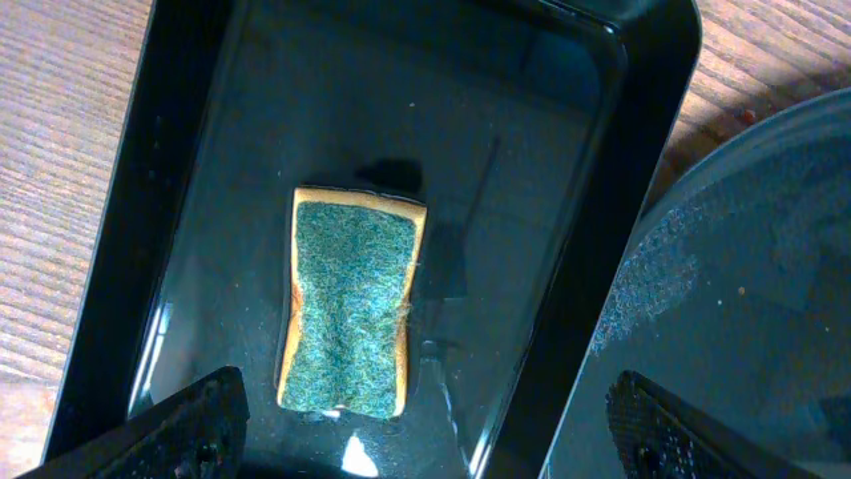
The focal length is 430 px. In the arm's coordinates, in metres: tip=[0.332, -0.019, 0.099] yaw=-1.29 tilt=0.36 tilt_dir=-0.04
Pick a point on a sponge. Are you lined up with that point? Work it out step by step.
Sponge: pixel (353, 300)
Going straight down, the gripper lands at: (403, 299)
Gap right in the image ≈ -0.021 m
Gap up in the image ≈ 0.001 m
Image right, in the arm's axes = (cos(yaw), sin(yaw)) = (cos(-1.29), sin(-1.29)) = (0.277, -0.961)
Image up, in the arm's axes = (-sin(yaw), cos(yaw)) = (0.961, 0.277)
Move = gap right × image right + gap up × image up = -0.021 × (0.277, -0.961) + 0.001 × (0.961, 0.277) = (-0.005, 0.020) m
Goal = tip + move = (0.332, -0.019) + (-0.005, 0.020) = (0.327, 0.001) m
Distance to move = √((-0.005)² + 0.020²) = 0.021 m
Lined up (within 0.02 m)? 0.021 ≥ 0.02, so no
